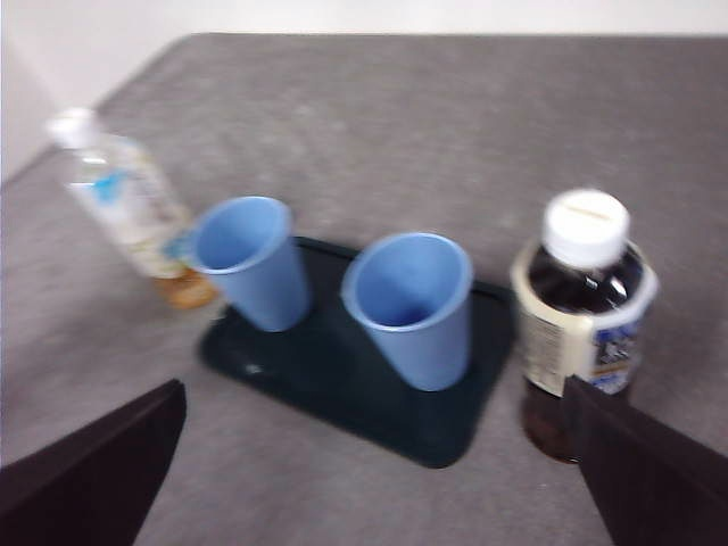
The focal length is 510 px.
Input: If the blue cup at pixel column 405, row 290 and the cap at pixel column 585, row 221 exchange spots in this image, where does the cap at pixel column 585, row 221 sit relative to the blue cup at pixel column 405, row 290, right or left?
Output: Left.
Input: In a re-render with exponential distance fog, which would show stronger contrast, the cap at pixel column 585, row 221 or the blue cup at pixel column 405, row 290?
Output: The cap.
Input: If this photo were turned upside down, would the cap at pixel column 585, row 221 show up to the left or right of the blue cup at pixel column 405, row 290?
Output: Left.
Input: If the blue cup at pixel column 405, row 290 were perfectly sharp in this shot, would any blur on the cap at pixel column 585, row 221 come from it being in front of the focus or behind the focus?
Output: In front of the focus.
